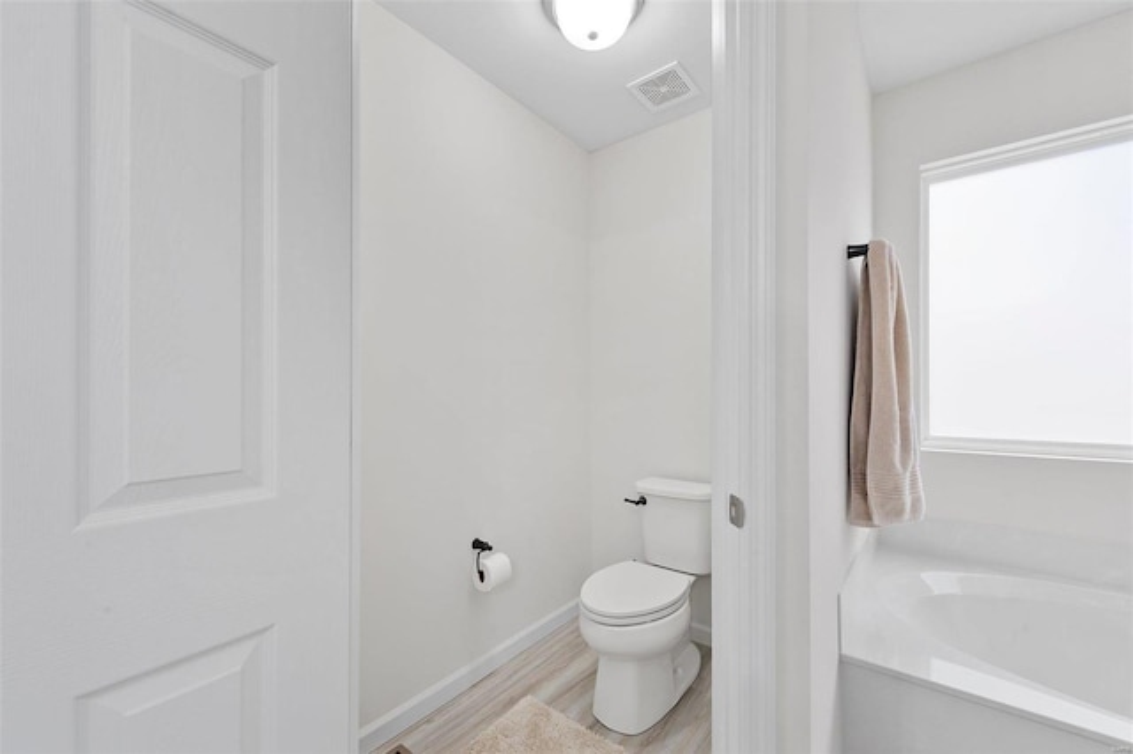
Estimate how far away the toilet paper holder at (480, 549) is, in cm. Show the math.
Opposite edges: (475, 537), (484, 581)
Physical span ≈ 17.8 cm
Span in pixels = √((484 − 475)² + (581 − 537)²) = 45 px
Focal length ≈ 500 px
Distance from the camera = focal length × physical span ÷ span in pixels = 500 × 17.8 ÷ 45 = 197.8 cm
